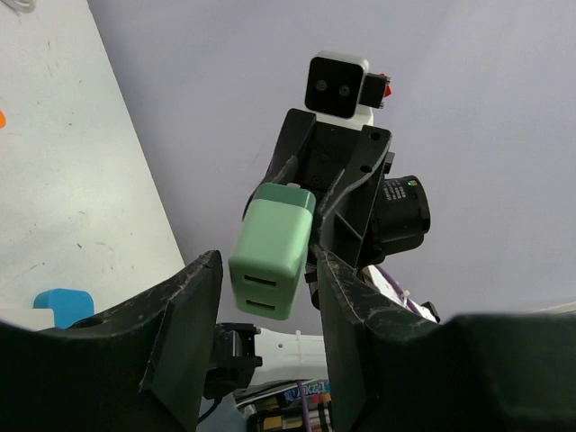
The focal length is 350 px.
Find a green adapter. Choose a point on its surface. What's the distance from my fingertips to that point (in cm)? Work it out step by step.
Where the fingertips would meet: pixel (268, 259), depth ≈ 14.9 cm
Green adapter: pixel (266, 263), depth ≈ 12.9 cm
Forward = object depth − fingertip depth = 12.9 − 14.9 = -2.0 cm
Right of the fingertips ≈ 0.0 cm
Down from the fingertips ≈ -0.1 cm
Total distance = √(forward² + right² + down²) = √((-2.0)² + 0.0² + (-0.1)²) = 2.0 cm
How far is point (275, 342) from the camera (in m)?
0.492
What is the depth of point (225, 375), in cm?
45.1
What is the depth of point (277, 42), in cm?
66.6
